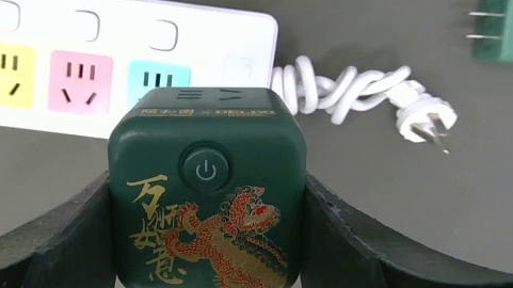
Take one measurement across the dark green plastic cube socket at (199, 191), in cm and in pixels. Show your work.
True size ≈ 5.4 cm
Edge pixels: (111, 191), (303, 191)
Size in pixels = 303 - 111 = 192 px
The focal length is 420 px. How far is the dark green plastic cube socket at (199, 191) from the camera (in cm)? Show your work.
Depth = focal length · true size / size in pixels = 420 · 5.4 / 192 = 11.8 cm
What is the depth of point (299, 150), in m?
0.12
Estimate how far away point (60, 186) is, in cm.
26.3
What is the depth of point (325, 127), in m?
0.26
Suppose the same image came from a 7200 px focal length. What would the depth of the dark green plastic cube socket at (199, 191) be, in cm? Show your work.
Depth = focal length · true size / size in pixels = 7200 · 5.4 / 192 = 202.5 cm
